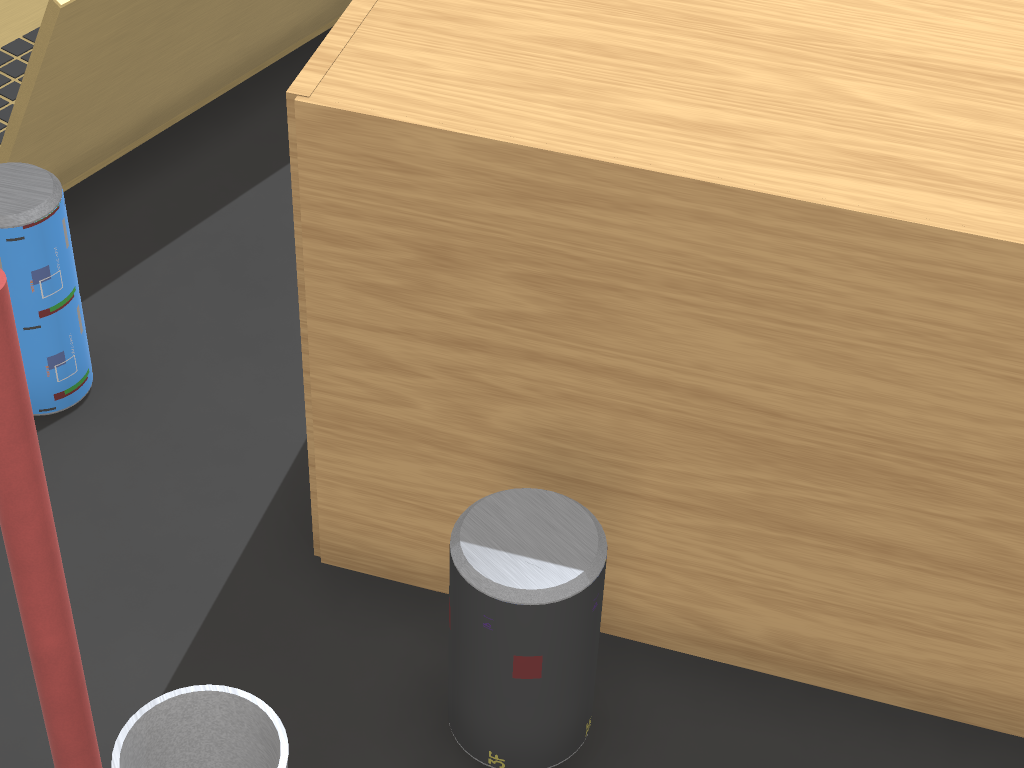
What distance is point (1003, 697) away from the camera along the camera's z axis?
0.841 m

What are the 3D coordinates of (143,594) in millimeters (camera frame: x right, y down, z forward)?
(-180, 103, 903)

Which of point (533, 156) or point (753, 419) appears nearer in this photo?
point (533, 156)

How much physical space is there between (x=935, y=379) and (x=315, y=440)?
0.960 ft

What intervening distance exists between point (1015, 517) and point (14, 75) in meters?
0.745

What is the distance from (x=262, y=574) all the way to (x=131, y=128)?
1.195 ft

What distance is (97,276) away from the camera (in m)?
1.084

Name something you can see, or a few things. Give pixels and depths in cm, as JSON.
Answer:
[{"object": "can", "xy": [43, 287], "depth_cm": 93.7}]

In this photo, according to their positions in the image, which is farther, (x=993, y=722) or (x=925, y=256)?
(x=993, y=722)

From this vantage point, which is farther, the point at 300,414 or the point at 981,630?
the point at 300,414

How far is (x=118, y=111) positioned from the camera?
1.109m

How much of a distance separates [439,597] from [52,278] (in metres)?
0.255

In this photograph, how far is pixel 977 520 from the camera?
2.548 ft

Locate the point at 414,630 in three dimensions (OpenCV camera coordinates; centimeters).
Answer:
(-4.7, 11.9, 89.1)

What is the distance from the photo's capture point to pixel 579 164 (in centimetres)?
71.9

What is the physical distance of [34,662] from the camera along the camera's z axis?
0.728 metres

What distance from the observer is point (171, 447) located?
0.980 m

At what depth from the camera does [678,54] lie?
77.4 centimetres
